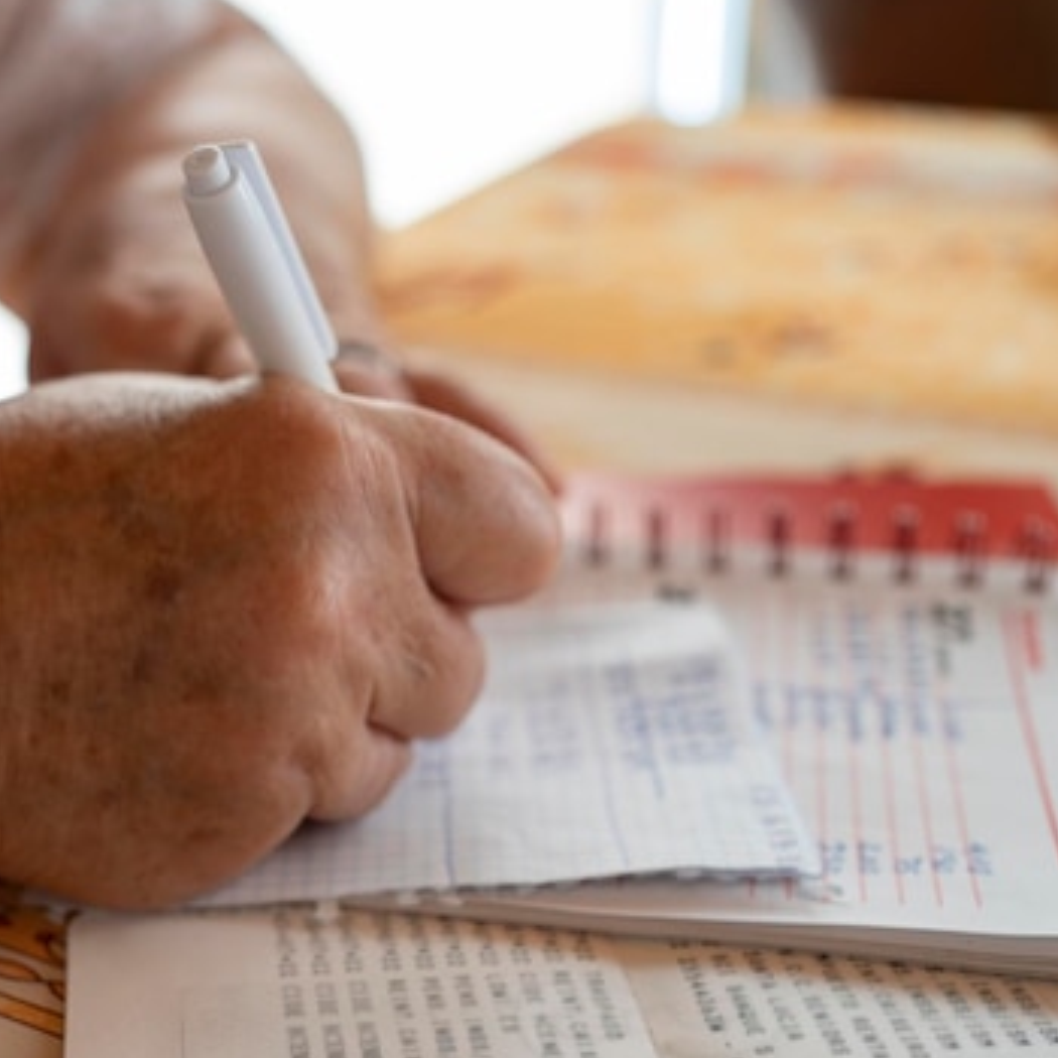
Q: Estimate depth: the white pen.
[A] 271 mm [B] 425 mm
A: [B]
